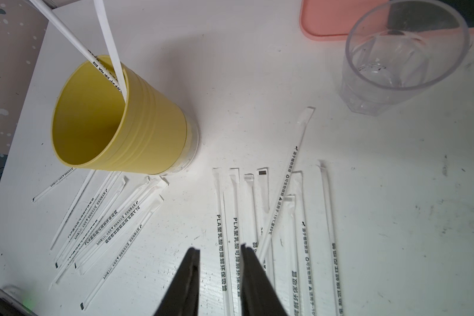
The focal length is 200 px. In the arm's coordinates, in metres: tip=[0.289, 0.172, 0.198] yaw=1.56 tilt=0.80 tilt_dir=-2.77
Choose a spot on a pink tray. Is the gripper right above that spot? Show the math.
Pink tray: pixel (344, 4)
Spot straight below the gripper: (269, 222)
Offset right in the image ≈ 0.123 m
Offset up in the image ≈ 0.279 m
Image right, in the arm's axes = (cos(yaw), sin(yaw)) = (cos(1.56), sin(1.56)) = (0.011, 1.000)
Image up, in the arm's axes = (-sin(yaw), cos(yaw)) = (-1.000, 0.011)
Move = offset right · image right + offset up · image up = 0.123 · (0.011, 1.000) + 0.279 · (-1.000, 0.011) = (-0.278, 0.126) m
Goal = tip + move = (0.289, 0.172) + (-0.278, 0.126) = (0.011, 0.298) m
Length of the move = √((-0.278)² + 0.126²) = 0.305 m
Lined up (within 0.02 m)? 0.305 ≥ 0.02, so no
